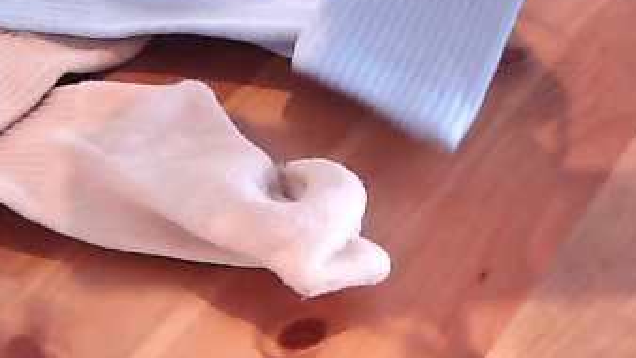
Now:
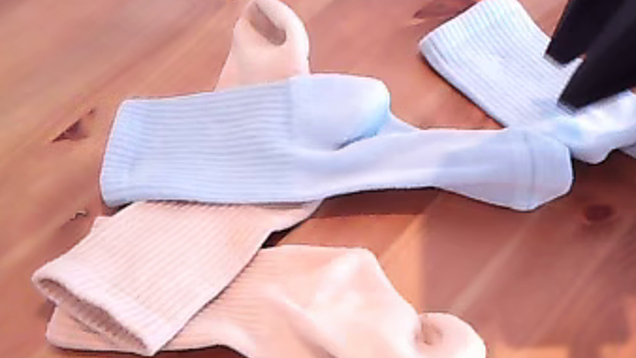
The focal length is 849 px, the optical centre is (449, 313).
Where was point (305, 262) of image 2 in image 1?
[113, 102]
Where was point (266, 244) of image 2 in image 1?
[57, 85]
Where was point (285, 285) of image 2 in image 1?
[83, 128]
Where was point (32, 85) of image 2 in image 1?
out of view
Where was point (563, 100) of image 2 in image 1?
out of view
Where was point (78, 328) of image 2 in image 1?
out of view
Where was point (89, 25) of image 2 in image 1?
out of view
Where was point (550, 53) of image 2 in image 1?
out of view
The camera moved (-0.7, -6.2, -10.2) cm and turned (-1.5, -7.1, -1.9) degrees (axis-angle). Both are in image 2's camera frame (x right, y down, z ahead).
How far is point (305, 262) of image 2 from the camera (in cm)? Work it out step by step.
In image 1: (113, 102)
Lens distortion: small
Corrected for the turn = (113, 102) rotated by (1.5, 7.1, 1.9) degrees = (235, 78)
Shift in y = 78 - 262 = -184 px
Pixels from centre = 78 - 313 = -235 px
Depth = (focal length * move down - pixels from centre * move ahead) / shift = (849 * (-6.2) - (-235) * (-10.2)) / (-184) = (-5263.8 - 2397) / (-184) = -7660.8 / (-184) = 41.6 cm
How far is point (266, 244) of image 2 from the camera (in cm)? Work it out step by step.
In image 1: (57, 85)
Lens distortion: small
Corrected for the turn = (57, 85) rotated by (1.5, 7.1, 1.9) degrees = (184, 62)
Shift in y = 62 - 244 = -182 px
Pixels from centre = 62 - 313 = -251 px
Depth = (focal length * move down - pixels from centre * move ahead) / shift = (849 * (-6.2) - (-251) * (-10.2)) / (-182) = (-5263.8 - 2560.2) / (-182) = -7824 / (-182) = 43.0 cm
